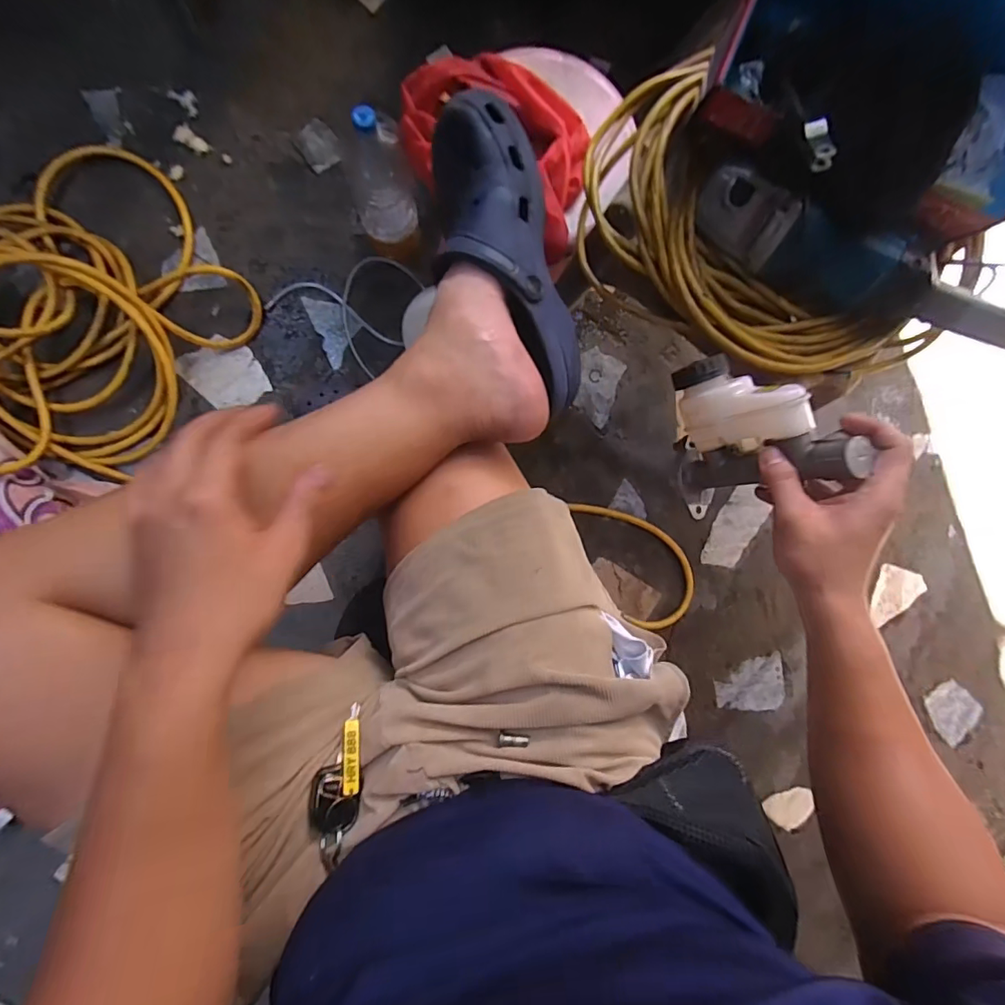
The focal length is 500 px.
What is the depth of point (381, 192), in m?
0.781
